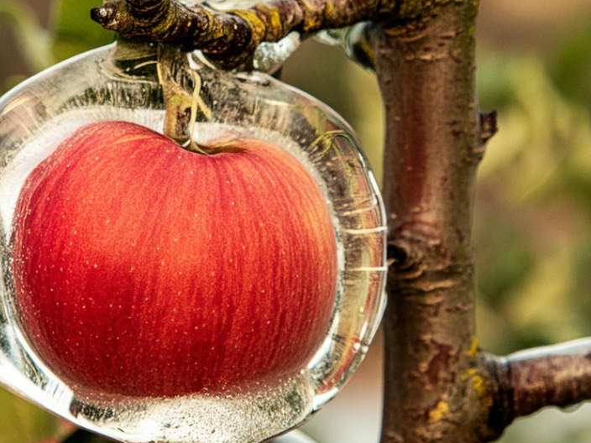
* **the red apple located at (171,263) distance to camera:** 35.0 centimeters
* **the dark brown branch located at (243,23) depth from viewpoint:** 34.8 centimeters
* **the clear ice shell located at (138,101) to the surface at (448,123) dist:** 8.5 centimeters
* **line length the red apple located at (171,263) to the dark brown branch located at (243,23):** 5.7 centimeters
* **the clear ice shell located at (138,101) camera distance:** 37.0 centimeters
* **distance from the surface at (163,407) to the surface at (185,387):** 0.8 centimeters
